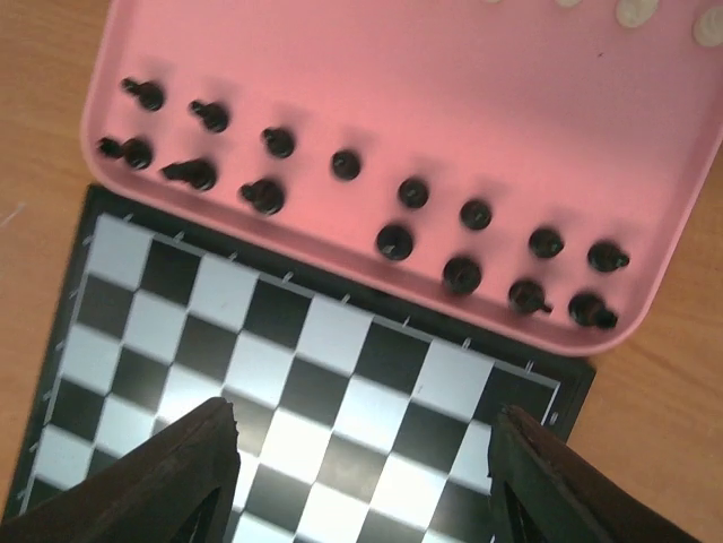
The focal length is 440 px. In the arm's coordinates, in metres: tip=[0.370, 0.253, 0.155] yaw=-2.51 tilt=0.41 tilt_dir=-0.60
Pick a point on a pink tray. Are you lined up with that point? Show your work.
Pink tray: pixel (573, 119)
Spot straight below the gripper: (404, 324)
Offset right in the image ≈ 0.080 m
Offset up in the image ≈ 0.101 m
Image right, in the arm's axes = (cos(yaw), sin(yaw)) = (cos(-2.51), sin(-2.51)) = (-0.807, -0.590)
Image up, in the arm's axes = (-sin(yaw), cos(yaw)) = (0.590, -0.807)
Move = offset right × image right + offset up × image up = 0.080 × (-0.807, -0.590) + 0.101 × (0.590, -0.807) = (-0.005, -0.129) m
New position = tip + move = (0.370, 0.253) + (-0.005, -0.129) = (0.365, 0.124) m
Distance to move = √((-0.005)² + (-0.129)²) = 0.129 m
Lined up (within 0.02 m)? 0.129 ≥ 0.02, so no
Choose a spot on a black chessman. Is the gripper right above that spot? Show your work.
Black chessman: pixel (137, 152)
Spot straight below the gripper: (404, 324)
Offset right in the image ≈ -0.147 m
Offset up in the image ≈ 0.089 m
Image right, in the arm's axes = (cos(yaw), sin(yaw)) = (cos(-2.51), sin(-2.51)) = (-0.807, -0.590)
Image up, in the arm's axes = (-sin(yaw), cos(yaw)) = (0.590, -0.807)
Move = offset right × image right + offset up × image up = -0.147 × (-0.807, -0.590) + 0.089 × (0.590, -0.807) = (0.171, 0.015) m
New position = tip + move = (0.370, 0.253) + (0.171, 0.015) = (0.541, 0.268) m
Distance to move = √(0.171² + 0.015²) = 0.172 m
Lined up (within 0.02 m)? 0.172 ≥ 0.02, so no
